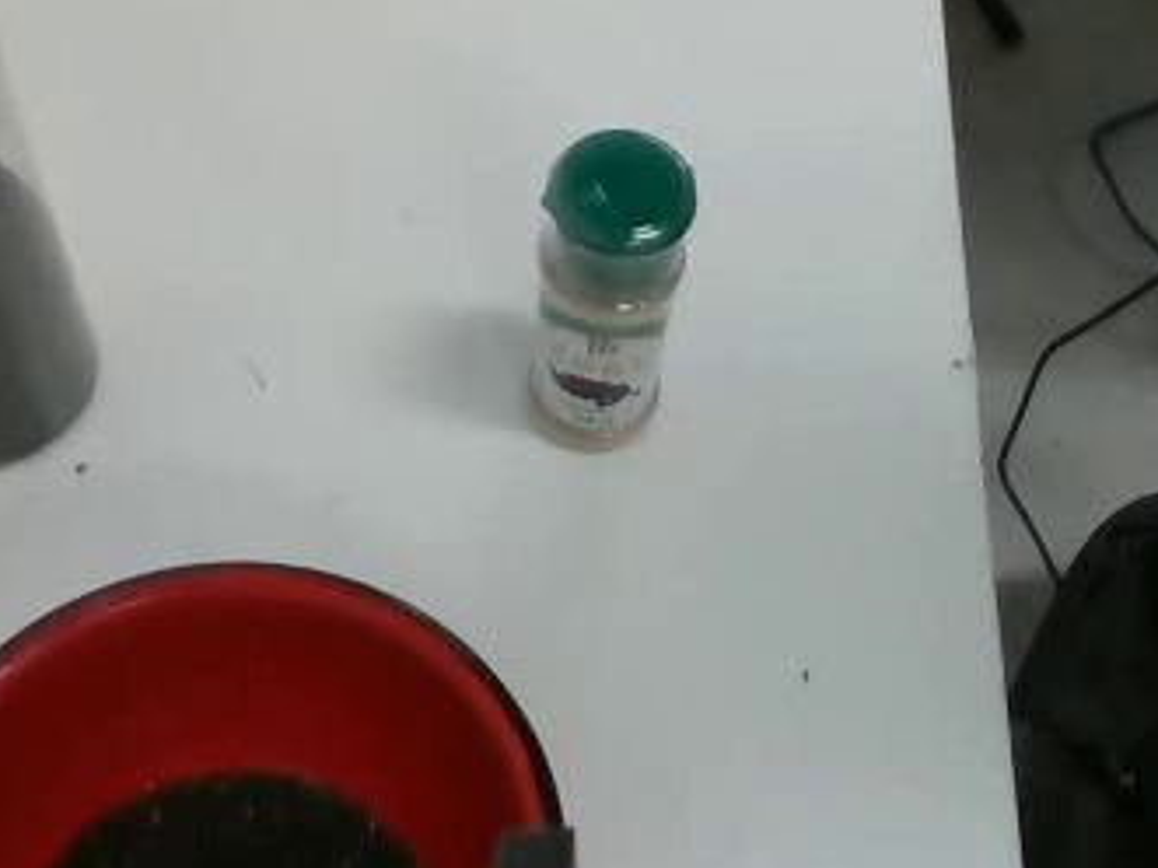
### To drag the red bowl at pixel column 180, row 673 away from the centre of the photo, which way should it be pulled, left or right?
left

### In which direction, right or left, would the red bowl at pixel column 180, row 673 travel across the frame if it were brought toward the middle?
right

